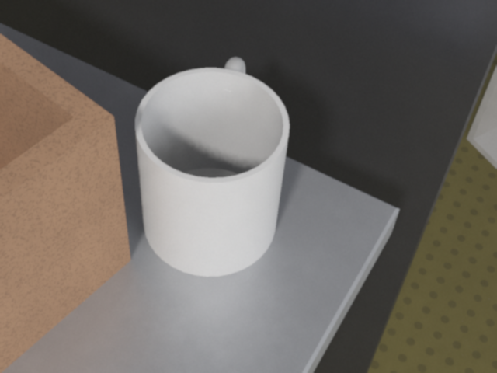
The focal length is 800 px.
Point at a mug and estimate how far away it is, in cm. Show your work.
Pixel: (210, 144)
Opposite edges: (207, 68), (225, 274)
Size in the image = √((225 − 207)² + (274 − 68)²) = 207 px
Actual size ≈ 11.4 cm
Depth = focal length × actual size ÷ size in the image = 800 × 11.4 ÷ 207 = 44.1 cm
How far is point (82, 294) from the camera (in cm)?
42.9
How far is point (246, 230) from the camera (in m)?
0.42
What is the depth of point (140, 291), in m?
0.44
